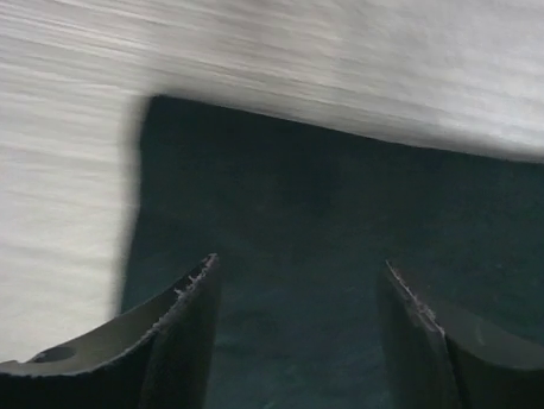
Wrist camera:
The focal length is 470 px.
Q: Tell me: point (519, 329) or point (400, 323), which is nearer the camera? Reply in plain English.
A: Weighing point (519, 329) against point (400, 323) for camera distance, the nearer is point (400, 323).
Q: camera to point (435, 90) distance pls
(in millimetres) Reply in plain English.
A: Point (435, 90) lies at roughly 181mm from the camera.
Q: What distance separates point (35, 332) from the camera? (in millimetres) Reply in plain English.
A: The camera sees point (35, 332) at a depth of 236mm.
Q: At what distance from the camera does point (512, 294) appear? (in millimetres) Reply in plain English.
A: The scene depth at point (512, 294) is 206mm.
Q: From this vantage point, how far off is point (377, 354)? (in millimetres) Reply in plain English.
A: The distance from the camera to point (377, 354) is 223mm.
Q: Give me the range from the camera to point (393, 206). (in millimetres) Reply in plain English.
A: From the look of it, point (393, 206) is 198mm from the camera.
